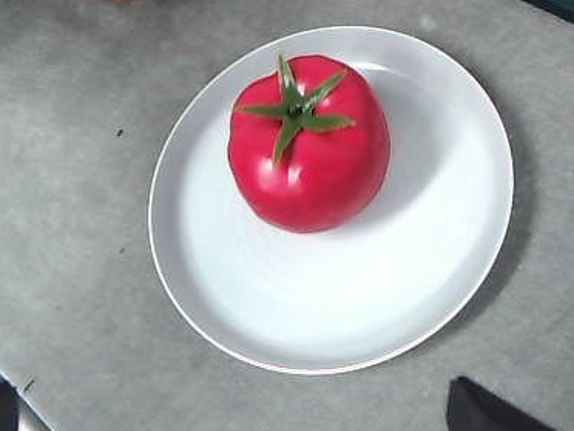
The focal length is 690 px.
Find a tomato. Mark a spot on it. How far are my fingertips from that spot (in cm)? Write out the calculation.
Where the fingertips would meet: pixel (238, 401), depth: about 12.3 cm
Tomato: pixel (307, 144), depth: about 30.9 cm
Forward = object depth - fingertip depth = 30.9 - 12.3 = 18.6 cm
Right of the fingertips: about 3.2 cm
Down from the fingertips: about -7.0 cm
Straight-line distance = sqrt(forward^2 + right^2 + down^2) = sqrt(18.6^2 + 3.2^2 + (-7.0)^2) = 20.1 cm
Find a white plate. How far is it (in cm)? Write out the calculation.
Position in the image: (338, 298)
Edges: (199, 332), (461, 68)
Size in the image = sqrt((461 - 199)^2 + (332 - 68)^2) = 372 px
True size: about 18.5 cm
Depth = focal length * true size / size in the image = 690 * 18.5 / 372 = 34.3 cm
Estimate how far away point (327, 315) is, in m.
0.344
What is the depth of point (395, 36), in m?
0.360
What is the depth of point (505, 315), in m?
0.317
